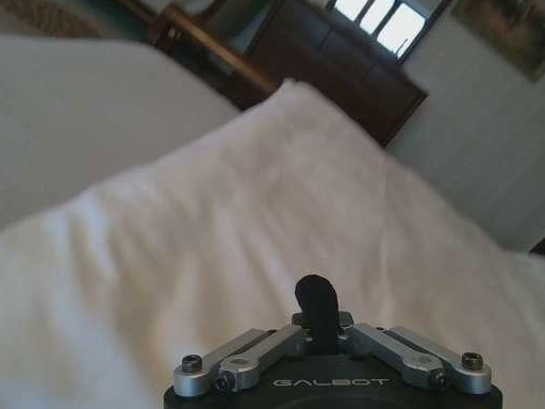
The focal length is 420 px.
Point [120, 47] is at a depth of 4.1 feet.
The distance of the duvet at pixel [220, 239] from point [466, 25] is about 10.5 feet.
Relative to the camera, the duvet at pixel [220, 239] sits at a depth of 1.3 feet.
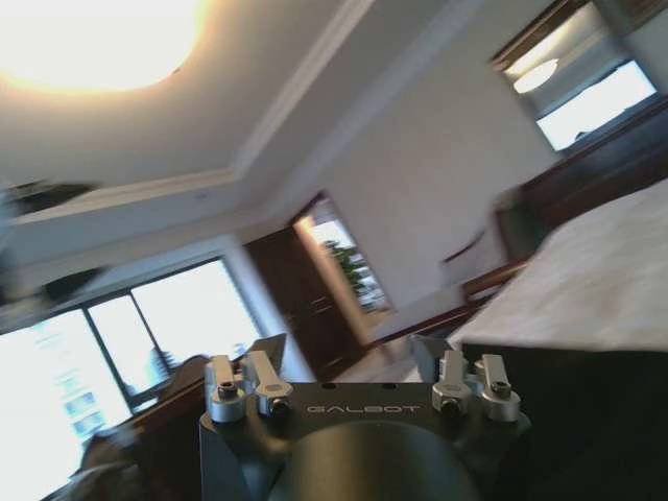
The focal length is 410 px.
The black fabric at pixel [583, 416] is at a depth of 1.1 feet.
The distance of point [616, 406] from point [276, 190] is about 16.5 feet.
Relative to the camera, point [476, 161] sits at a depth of 12.0 feet.
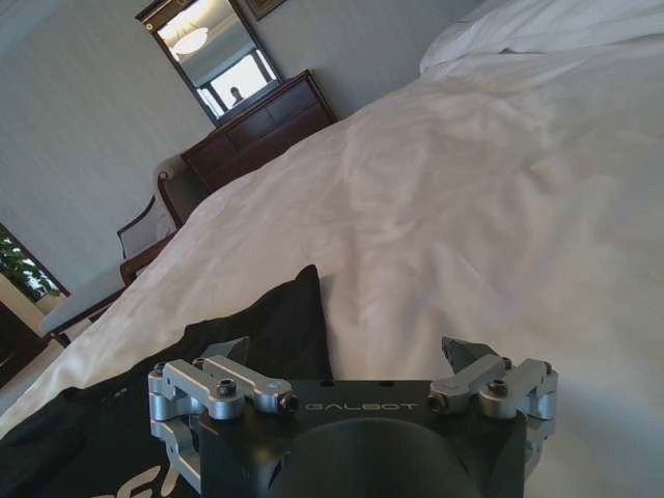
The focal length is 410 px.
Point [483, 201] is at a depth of 1.1 feet.
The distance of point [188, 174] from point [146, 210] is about 2.5 feet.
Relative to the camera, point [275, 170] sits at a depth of 4.0 feet.
